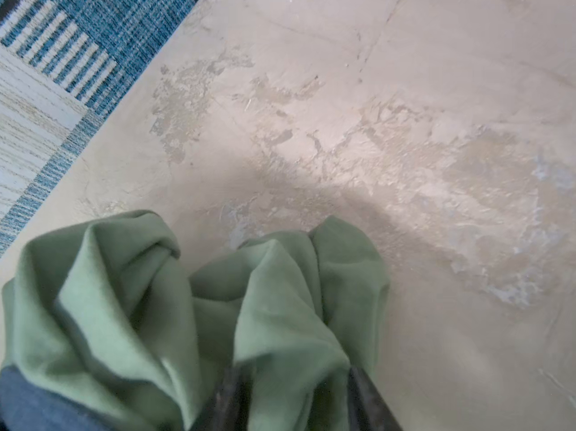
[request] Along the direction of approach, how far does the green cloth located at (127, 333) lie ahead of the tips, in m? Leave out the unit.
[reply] 0.009
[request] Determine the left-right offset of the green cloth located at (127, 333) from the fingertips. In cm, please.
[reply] 5.2 to the left
